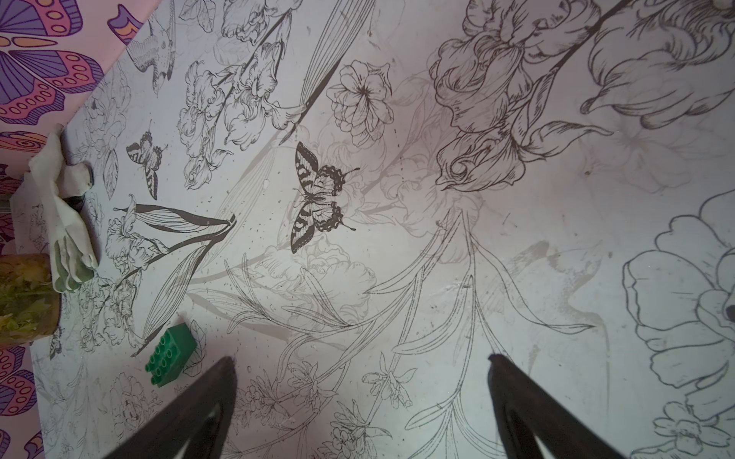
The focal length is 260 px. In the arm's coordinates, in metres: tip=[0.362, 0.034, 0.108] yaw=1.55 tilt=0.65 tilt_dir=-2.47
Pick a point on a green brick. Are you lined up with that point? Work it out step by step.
Green brick: at (177, 345)
Spot straight below the gripper: (423, 303)
Offset right in the image ≈ -0.264 m
Offset up in the image ≈ -0.069 m
Image right, in the arm's axes = (cos(yaw), sin(yaw)) = (cos(1.55), sin(1.55)) = (0.021, 1.000)
Image up, in the arm's axes = (-sin(yaw), cos(yaw)) = (-1.000, 0.021)
Move = offset right × image right + offset up × image up = -0.264 × (0.021, 1.000) + (-0.069) × (-1.000, 0.021) = (0.063, -0.265) m
New position = tip + move = (0.362, 0.034) + (0.063, -0.265) = (0.425, -0.231) m
Distance to move = √(0.063² + (-0.265)²) = 0.272 m
Lined up (within 0.02 m)? 0.272 ≥ 0.02, so no
